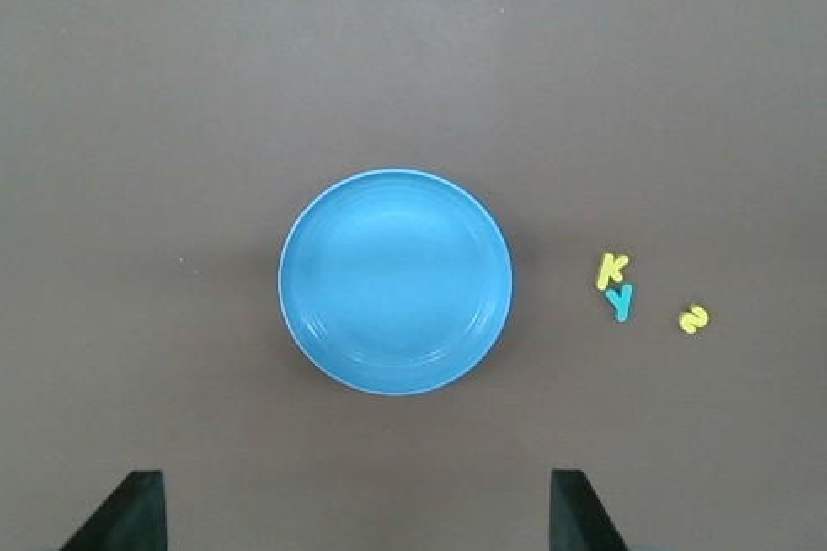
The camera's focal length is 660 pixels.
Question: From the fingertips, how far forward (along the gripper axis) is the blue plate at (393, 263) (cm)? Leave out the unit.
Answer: 40.8

